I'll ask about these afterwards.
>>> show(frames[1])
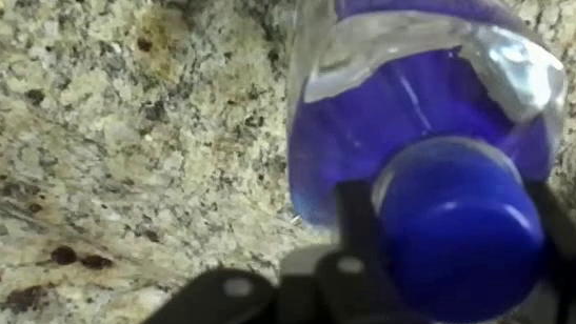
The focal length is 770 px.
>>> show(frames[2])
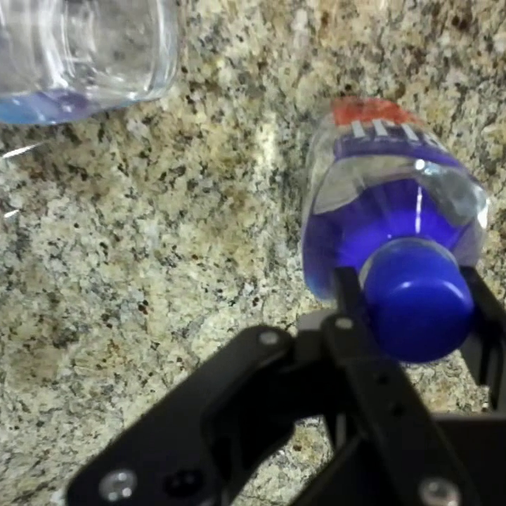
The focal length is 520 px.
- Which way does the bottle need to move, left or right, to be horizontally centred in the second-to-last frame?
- left
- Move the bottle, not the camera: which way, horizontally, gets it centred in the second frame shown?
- left
